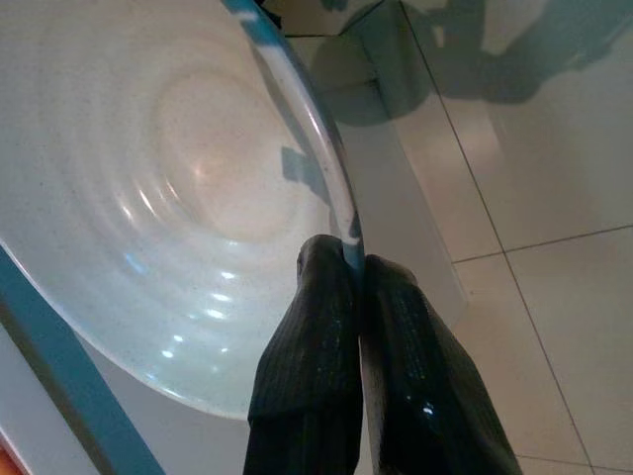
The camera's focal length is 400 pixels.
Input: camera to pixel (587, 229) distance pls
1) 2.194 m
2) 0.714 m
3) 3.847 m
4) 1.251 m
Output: 2
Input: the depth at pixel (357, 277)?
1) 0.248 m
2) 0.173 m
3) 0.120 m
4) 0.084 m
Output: 4
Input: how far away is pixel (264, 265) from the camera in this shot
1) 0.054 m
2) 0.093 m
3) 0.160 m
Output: 3
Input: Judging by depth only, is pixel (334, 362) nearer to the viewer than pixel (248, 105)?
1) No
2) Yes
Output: 2
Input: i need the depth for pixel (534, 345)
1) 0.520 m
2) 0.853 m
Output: 2
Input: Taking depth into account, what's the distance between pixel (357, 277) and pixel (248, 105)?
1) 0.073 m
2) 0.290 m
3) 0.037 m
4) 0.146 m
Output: 1
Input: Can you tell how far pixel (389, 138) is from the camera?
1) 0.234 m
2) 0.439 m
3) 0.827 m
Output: 3
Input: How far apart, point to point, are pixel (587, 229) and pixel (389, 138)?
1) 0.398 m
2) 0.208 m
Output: 1
